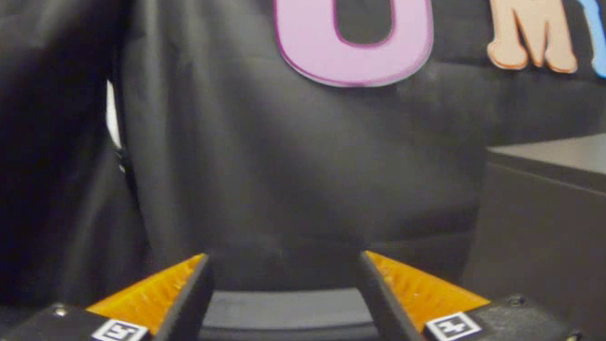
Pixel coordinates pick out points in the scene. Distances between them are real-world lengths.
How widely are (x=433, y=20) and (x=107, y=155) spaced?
1.530 ft

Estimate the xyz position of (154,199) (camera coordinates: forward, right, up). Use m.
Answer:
(0.347, -0.187, -0.047)

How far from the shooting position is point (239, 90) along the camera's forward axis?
33.1 cm

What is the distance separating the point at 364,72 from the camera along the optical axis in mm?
325

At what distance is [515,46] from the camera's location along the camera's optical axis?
311mm

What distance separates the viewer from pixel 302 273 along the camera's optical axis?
15.21 inches

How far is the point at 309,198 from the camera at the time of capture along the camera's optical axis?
1.183ft

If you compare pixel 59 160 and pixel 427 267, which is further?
pixel 427 267

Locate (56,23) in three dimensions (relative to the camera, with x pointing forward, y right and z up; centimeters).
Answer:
(19.4, -26.1, 16.7)

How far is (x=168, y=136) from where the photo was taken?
332mm

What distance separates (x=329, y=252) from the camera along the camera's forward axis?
1.240 feet

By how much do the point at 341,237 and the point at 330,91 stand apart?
8.17 inches

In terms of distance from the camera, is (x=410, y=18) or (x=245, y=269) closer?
(x=410, y=18)

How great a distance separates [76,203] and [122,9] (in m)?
0.29

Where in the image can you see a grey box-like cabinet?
[593,206]

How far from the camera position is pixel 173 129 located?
0.33 metres

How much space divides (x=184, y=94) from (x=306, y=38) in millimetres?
164
